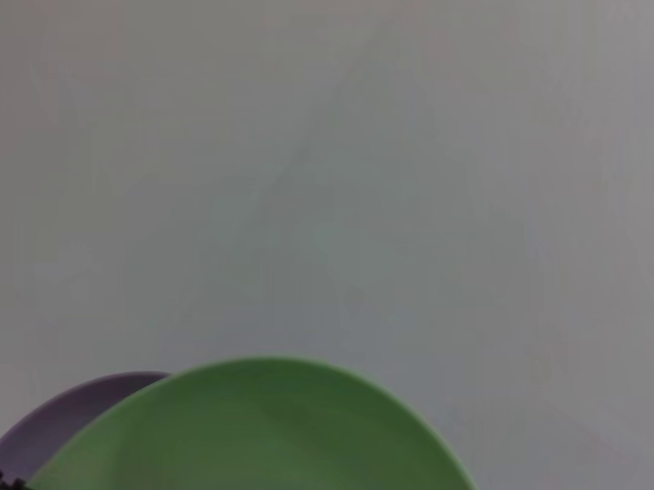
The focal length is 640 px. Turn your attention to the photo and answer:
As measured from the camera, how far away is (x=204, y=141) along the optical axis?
698 millimetres

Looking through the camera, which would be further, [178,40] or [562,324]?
[178,40]

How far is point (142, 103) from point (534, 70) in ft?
1.403

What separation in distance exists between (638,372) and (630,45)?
0.338 meters

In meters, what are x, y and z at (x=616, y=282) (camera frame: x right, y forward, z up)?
(0.260, 0.574, -0.034)

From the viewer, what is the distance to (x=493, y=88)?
2.197 ft

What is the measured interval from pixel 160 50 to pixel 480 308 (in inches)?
18.39

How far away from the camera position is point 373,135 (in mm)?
673

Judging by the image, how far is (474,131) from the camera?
25.81 inches

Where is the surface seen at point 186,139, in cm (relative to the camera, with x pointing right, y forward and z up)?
(-15.3, 70.2, 11.6)

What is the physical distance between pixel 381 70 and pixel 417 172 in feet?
0.434

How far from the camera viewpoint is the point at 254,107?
0.707 meters

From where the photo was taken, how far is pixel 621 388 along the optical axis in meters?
0.540

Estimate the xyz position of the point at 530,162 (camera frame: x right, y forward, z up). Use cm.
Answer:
(20.1, 63.2, 8.2)

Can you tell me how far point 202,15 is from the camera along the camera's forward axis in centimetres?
75.9

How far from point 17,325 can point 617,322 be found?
0.567 m

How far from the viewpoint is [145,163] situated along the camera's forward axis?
69.6cm

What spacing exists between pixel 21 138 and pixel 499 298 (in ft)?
1.792

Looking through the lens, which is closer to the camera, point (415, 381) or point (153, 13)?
point (415, 381)

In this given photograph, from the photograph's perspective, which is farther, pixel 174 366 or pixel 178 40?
pixel 178 40

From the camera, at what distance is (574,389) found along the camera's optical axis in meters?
0.547
